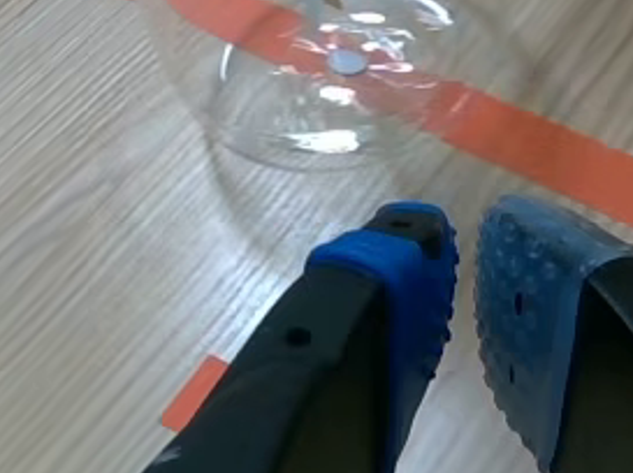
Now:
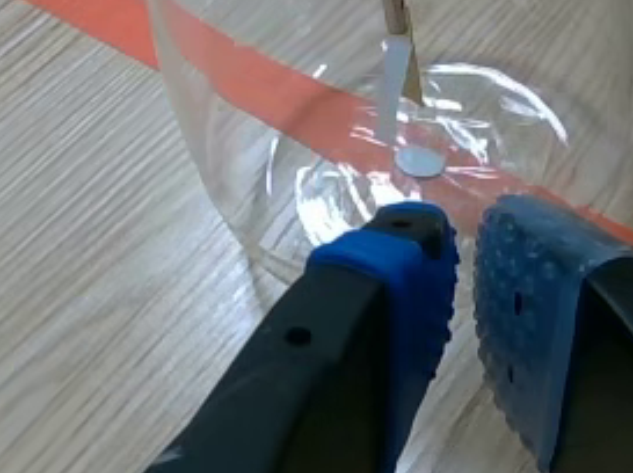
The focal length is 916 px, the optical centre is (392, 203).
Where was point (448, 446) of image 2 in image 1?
hidden
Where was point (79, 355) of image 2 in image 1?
[73, 219]
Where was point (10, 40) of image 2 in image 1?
out of view
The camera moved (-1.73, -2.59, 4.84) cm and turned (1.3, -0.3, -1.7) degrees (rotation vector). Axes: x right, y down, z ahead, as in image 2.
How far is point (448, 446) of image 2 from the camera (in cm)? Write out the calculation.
Match in image 1: hidden, so can't triangulate
Depth by eye ≈ 17.7 cm
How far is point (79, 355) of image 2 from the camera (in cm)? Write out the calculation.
Match in image 1: (73, 219)
Lens distortion: small
Without the rotation = (73, 219) rotated by (-1.3, 0.3, 1.7) degrees = (78, 230)
Disparity in y = 230 − 355 = -125 px
Pixels from centre = 230 − 203 = 27 px
Depth = (focal length × move down − pixels from centre × move ahead) / disparity = (916 × (-2.59) − 27 × 4.84) / (-125) = (-2372.44 − 130.68) / (-125) = -2503.12 / (-125) = 20.0 cm
